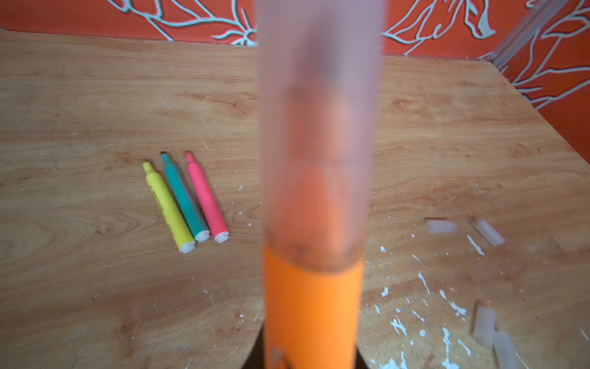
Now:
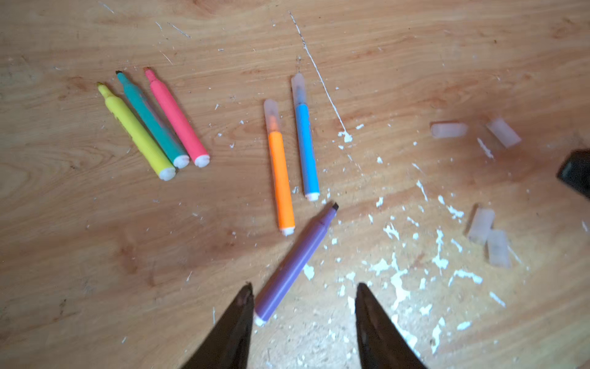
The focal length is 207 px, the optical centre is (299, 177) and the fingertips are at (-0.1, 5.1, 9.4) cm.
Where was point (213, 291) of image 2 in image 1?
out of view
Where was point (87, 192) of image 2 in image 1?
[105, 259]
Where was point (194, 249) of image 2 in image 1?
[198, 331]
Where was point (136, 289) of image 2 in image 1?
out of view
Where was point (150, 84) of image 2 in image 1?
[188, 165]
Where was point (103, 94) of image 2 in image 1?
[146, 169]
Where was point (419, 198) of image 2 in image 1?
[422, 291]
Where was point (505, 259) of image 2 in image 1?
[516, 367]
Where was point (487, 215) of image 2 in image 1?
[488, 314]
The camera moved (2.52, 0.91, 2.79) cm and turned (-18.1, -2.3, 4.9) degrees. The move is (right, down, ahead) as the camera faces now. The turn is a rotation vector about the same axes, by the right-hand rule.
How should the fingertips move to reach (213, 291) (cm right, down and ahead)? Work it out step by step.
Match in image 1: out of view, so can't triangulate
Depth ≈ 19.1 cm
Right of the camera ≈ -8.0 cm
Down from the camera ≈ 9.9 cm
From the fingertips = (right, down, depth) - fingertips = (-8.0, 9.9, 19.1) - (-0.1, 5.1, 9.4) = (-7.9, 4.8, 9.7) cm
Between the fingers? no
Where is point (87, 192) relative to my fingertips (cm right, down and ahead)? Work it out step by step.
Match in image 1: (105, 259)
Lens distortion: small
Without the rotation = (105, 259) rotated by (18.1, 2.3, -4.9) degrees = (138, 202)
Shift in x = 138 - 87 = 51 px
Pixels from centre = 138 - 299 = -161 px
Depth = (focal length × move right - pixels from centre × move ahead) / shift = (207 × 2.52 - (-161) × 2.79) / 51 = (521.64 - (-449.19)) / 51 = 970.83 / 51 = 19.0 cm
Right of the camera ≈ -19.6 cm
Down from the camera ≈ 1.3 cm
From the fingertips = (right, down, depth) - fingertips = (-19.6, 1.3, 19.0) - (-0.1, 5.1, 9.4) = (-19.5, -3.8, 9.6) cm
Between the fingers? no
